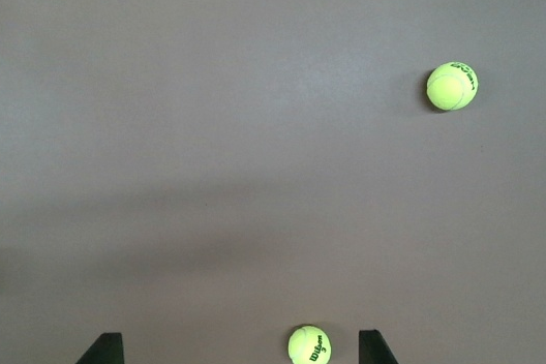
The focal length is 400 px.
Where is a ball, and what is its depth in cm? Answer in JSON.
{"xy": [309, 347], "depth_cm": 61.1}
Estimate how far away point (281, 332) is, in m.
0.669
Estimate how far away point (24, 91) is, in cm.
60.8
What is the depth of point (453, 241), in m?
0.638
